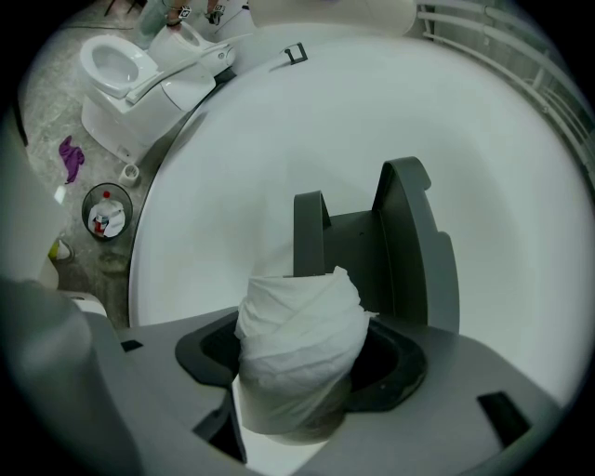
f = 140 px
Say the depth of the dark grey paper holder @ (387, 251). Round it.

Close to 15cm.

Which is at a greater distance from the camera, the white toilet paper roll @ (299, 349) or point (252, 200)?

Point (252, 200) sits farther back.

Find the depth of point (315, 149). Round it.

Estimated at 22cm.

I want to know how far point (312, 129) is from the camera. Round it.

That's 23cm.

